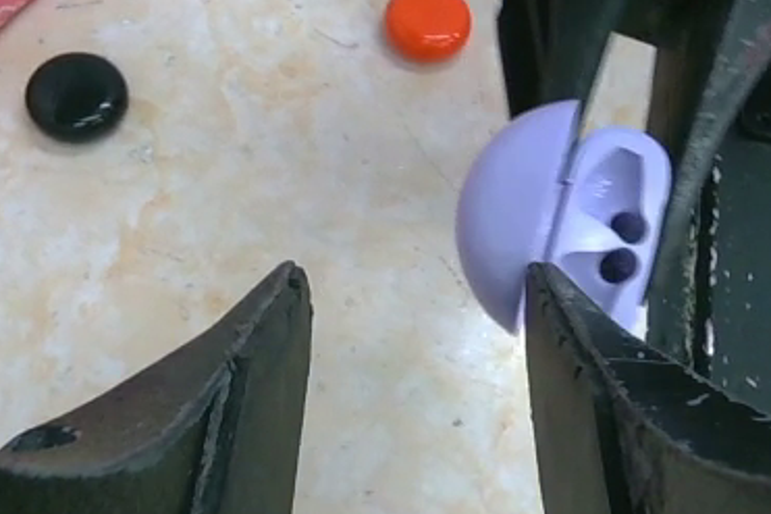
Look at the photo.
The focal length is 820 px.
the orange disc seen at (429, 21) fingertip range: 31.5 cm
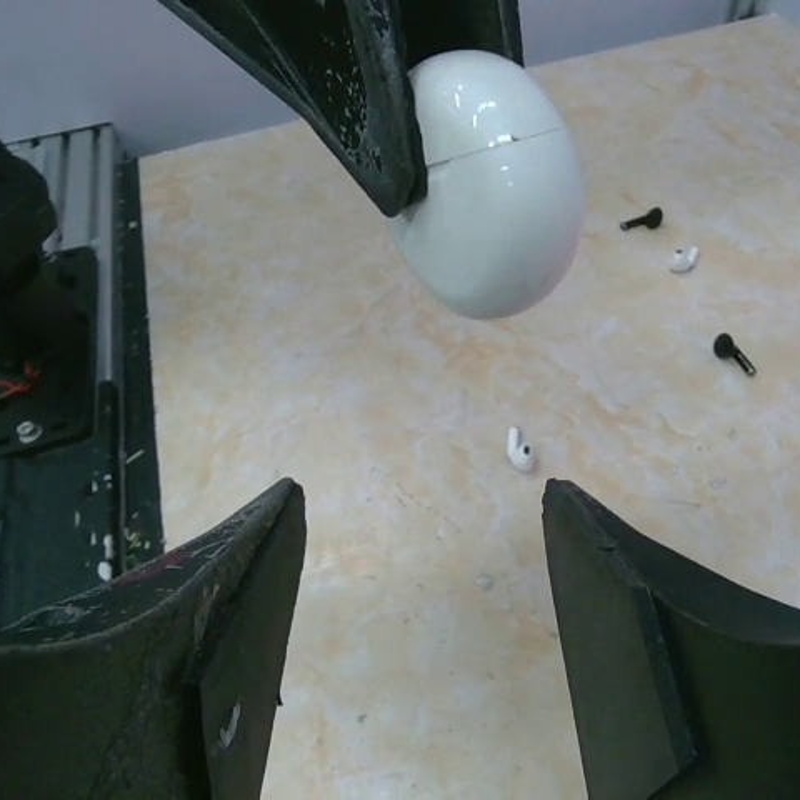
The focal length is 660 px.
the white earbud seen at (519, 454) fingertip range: 23.7 cm
